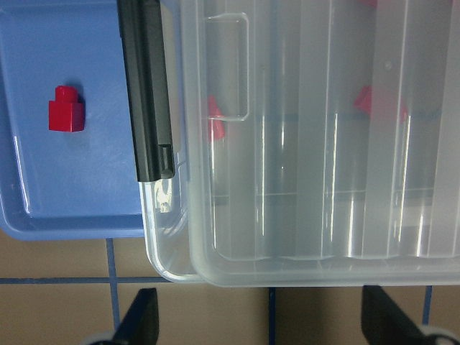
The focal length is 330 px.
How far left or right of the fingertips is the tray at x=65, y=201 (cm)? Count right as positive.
-25.1
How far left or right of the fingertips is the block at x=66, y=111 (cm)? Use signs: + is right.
-22.2
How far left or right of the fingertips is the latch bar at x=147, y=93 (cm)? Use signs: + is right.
-8.3
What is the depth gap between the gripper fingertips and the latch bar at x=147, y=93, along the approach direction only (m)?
0.127
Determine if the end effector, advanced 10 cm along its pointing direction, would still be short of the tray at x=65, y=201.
Yes.
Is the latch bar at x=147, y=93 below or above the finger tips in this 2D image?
Above.
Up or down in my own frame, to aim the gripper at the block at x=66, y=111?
up
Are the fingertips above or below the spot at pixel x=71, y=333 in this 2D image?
Above.
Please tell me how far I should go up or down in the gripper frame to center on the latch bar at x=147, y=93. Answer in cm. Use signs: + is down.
-11.0
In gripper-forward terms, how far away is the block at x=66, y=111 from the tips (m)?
0.270
